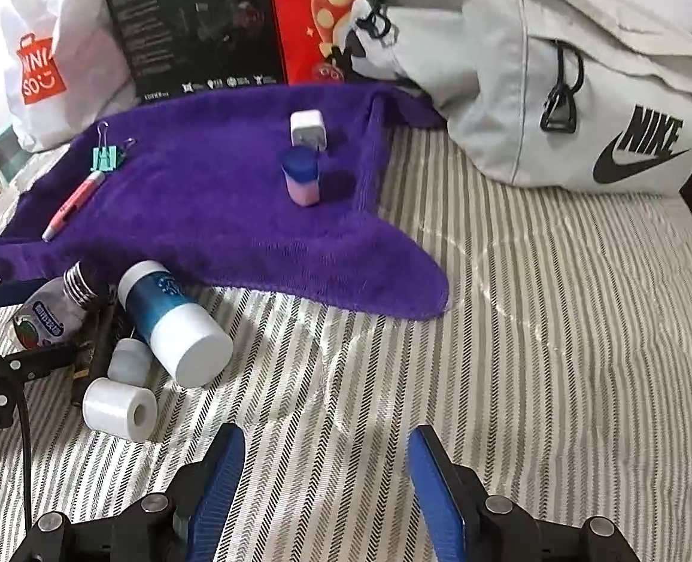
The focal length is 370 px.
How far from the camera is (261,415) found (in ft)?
0.55

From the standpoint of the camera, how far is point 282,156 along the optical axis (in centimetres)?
23.3

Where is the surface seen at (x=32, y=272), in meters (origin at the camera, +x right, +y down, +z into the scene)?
(-0.257, -0.020, 0.224)

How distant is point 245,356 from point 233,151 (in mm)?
200

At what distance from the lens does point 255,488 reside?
0.475ft

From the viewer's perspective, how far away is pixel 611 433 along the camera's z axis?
150mm

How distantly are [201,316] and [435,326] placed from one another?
12.1cm

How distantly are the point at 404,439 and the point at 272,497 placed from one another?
0.220 ft

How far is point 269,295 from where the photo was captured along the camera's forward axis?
0.689 feet

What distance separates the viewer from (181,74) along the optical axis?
37.5cm

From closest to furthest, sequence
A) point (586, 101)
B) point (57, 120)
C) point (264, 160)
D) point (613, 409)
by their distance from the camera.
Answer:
point (613, 409), point (586, 101), point (264, 160), point (57, 120)

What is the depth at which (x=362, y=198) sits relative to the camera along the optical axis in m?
0.20

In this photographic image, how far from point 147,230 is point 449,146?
0.26 meters

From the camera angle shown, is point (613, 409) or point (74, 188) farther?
point (74, 188)

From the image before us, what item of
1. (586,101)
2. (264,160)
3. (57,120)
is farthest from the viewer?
(57,120)

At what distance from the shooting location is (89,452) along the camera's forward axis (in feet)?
0.50

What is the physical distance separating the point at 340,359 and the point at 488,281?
10.2 centimetres

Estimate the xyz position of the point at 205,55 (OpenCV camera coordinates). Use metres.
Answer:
(-0.158, -0.273, 0.355)

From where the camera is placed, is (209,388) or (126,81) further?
(126,81)

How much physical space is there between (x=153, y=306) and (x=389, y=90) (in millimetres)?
249

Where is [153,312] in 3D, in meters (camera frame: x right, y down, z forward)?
(-0.097, 0.014, 0.168)

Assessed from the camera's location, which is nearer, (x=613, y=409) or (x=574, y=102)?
(x=613, y=409)

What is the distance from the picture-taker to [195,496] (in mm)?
65
